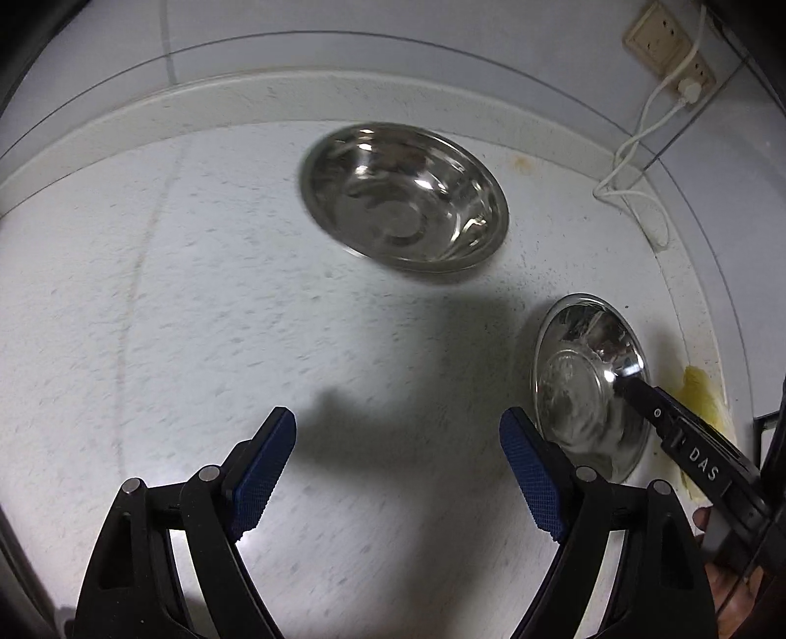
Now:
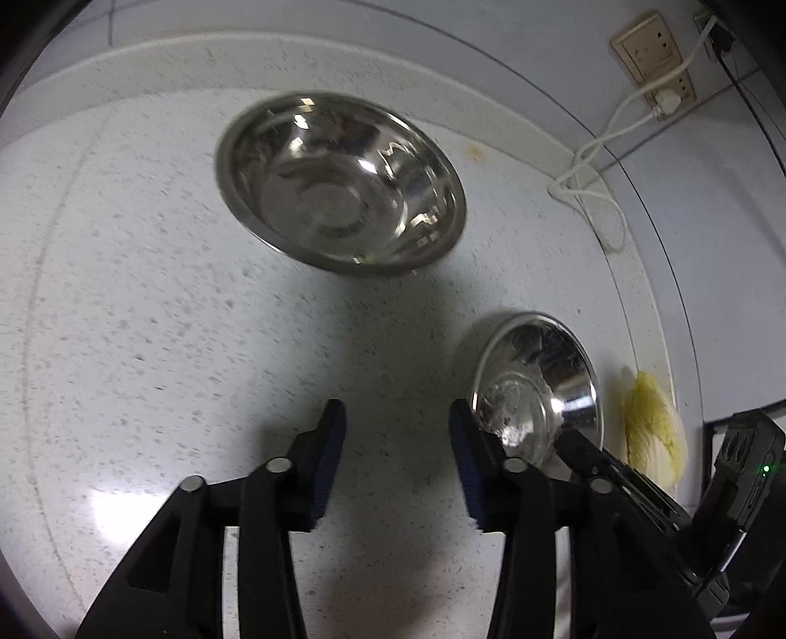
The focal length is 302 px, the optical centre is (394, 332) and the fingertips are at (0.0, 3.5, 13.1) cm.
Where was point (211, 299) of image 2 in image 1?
[301, 295]
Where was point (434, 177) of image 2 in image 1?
[480, 189]
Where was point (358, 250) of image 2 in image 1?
[422, 256]
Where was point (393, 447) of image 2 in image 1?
[452, 419]
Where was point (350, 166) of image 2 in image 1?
[409, 185]
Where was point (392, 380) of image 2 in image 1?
[451, 362]
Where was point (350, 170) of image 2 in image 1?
[409, 188]
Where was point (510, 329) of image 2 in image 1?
[559, 311]
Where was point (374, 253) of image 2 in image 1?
[434, 257]
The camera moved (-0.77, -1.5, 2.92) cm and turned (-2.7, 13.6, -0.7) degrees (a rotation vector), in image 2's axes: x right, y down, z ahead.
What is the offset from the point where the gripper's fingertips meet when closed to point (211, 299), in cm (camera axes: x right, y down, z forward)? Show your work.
In image 1: (301, 295)
Lens distortion: large, but it has little effect on this depth
Corrected for the turn = (301, 295) rotated by (2.7, -13.6, 0.7) degrees = (214, 274)
Parallax in y = 274 - 299 = -25 px
Pixels from centre = 274 - 332 = -58 px
Depth = (focal length * move down - pixels from centre * move ahead) / parallax = (302 * (-1.5) - (-58) * 2.92) / (-25) = (-453 - (-169.36)) / (-25) = -283.64 / (-25) = 11.3 cm
Right of the camera ≈ -7.9 cm
Down from the camera ≈ -1.5 cm
Offset = (right, down, depth) - fingertips = (-7.9, -1.5, 11.3) - (0.0, 3.5, 13.1) = (-7.9, -5.0, -1.8) cm
Between the fingers? no
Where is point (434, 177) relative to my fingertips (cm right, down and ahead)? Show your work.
In image 1: (480, 189)
Lens distortion: too large to triangulate
Depth ≈ 15.8 cm
Right of the camera ≈ 2.3 cm
Down from the camera ≈ -9.0 cm
Offset = (right, down, depth) - fingertips = (2.3, -9.0, 15.8) - (0.0, 3.5, 13.1) = (2.3, -12.5, 2.7) cm
Between the fingers? no
